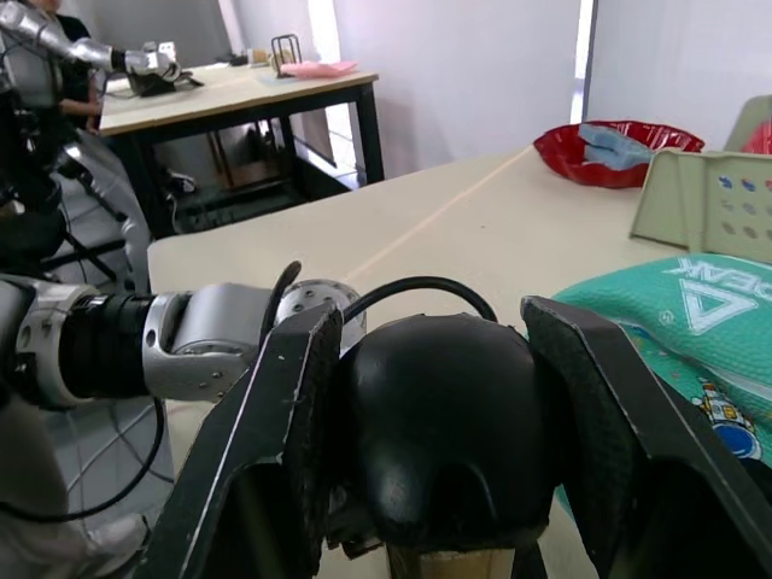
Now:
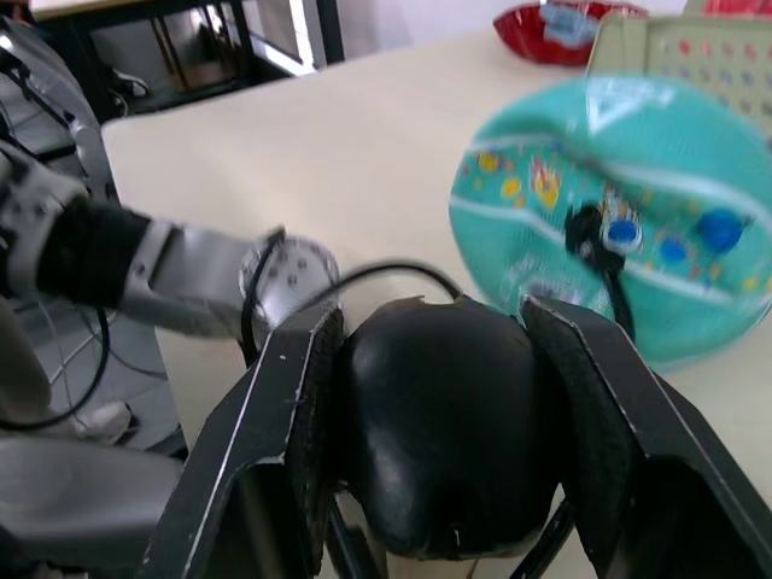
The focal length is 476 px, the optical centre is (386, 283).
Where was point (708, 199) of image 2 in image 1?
out of view
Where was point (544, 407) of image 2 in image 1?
on the gripper
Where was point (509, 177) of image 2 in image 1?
hidden
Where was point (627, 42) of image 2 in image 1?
[684, 176]
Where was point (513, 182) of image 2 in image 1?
hidden
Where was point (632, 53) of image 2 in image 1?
[690, 186]
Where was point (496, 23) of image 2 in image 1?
[536, 143]
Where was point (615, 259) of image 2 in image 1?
hidden
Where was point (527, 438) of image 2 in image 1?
on the gripper
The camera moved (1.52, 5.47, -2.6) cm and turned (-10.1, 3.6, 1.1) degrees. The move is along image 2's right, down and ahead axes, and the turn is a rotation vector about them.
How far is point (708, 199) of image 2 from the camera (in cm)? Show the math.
Match in image 1: out of view, so can't triangulate
Depth ≈ 21.1 cm
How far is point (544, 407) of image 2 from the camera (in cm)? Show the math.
Match in image 1: it moves with the camera, so can't triangulate
Depth ≈ 7.2 cm
